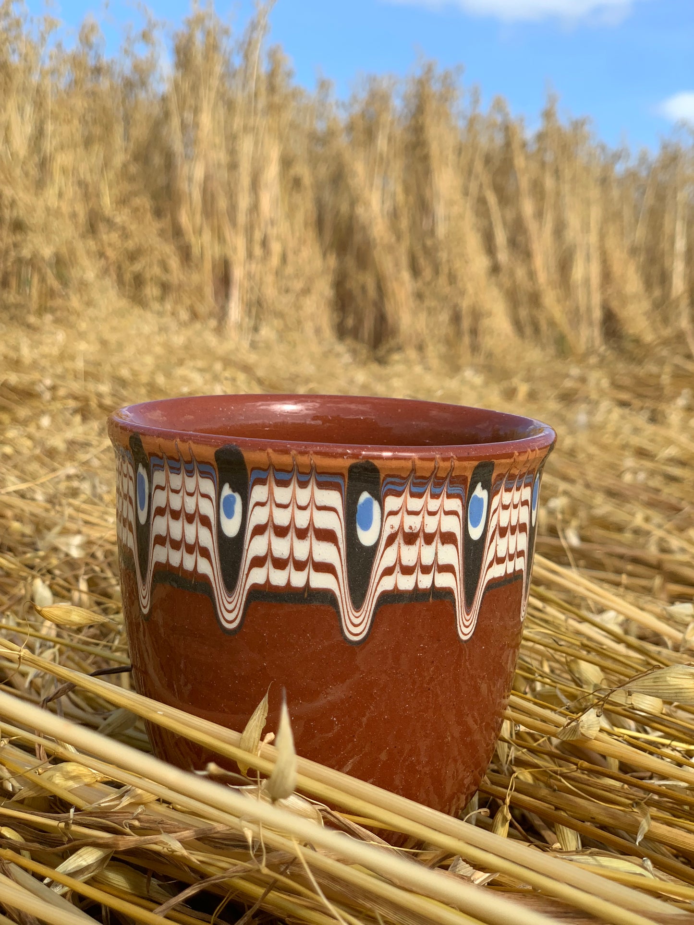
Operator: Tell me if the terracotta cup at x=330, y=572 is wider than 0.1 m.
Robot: No.
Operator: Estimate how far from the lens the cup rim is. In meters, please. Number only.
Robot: 0.221
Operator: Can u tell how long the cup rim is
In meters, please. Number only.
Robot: 0.085
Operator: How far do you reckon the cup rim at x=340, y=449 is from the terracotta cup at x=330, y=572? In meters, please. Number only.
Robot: 0.023
